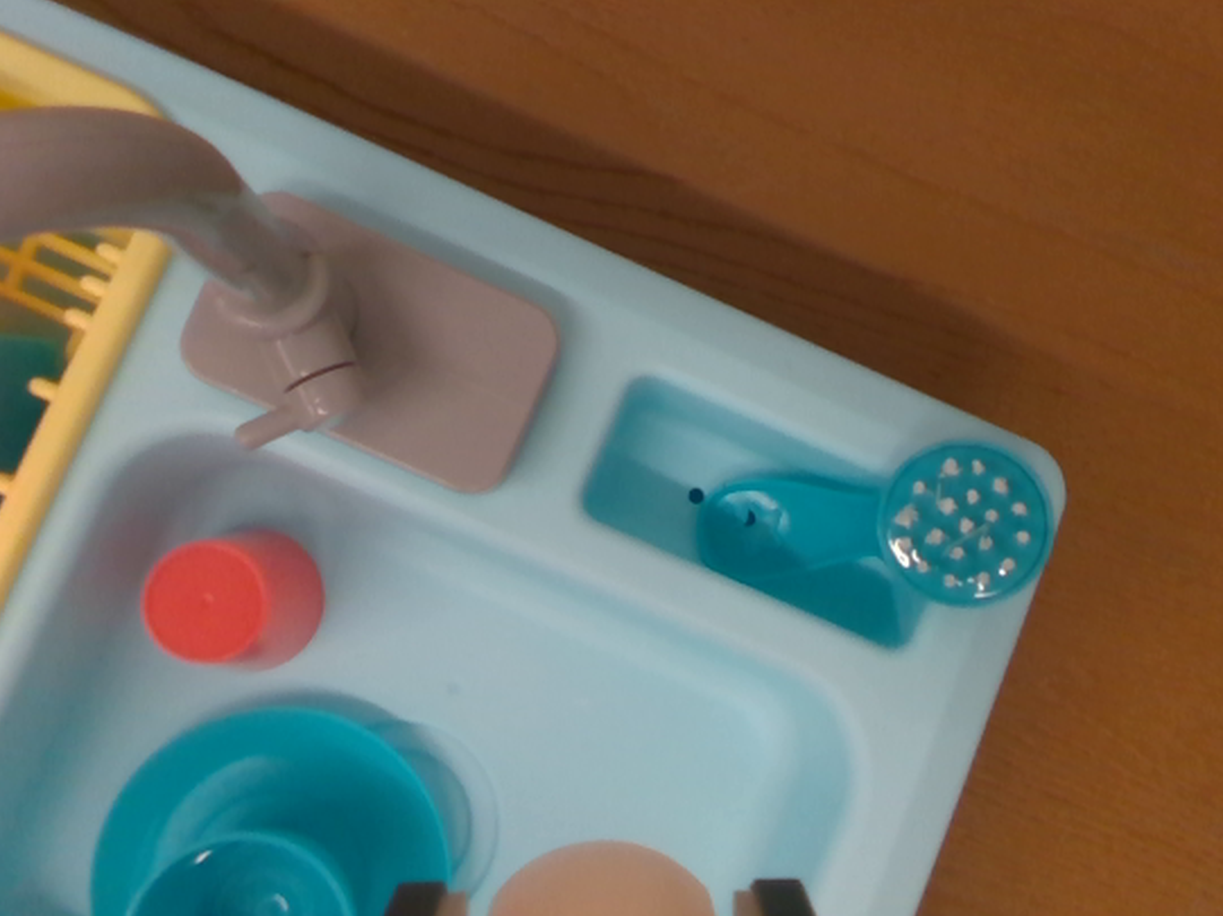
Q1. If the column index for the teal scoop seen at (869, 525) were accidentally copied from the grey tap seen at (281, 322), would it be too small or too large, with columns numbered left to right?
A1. too small

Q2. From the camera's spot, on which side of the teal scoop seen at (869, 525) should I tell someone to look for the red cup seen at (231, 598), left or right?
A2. left

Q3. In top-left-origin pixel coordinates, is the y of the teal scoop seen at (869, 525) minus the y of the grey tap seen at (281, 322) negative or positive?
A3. positive

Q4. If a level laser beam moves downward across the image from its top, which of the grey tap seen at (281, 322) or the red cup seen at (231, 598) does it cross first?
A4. the grey tap

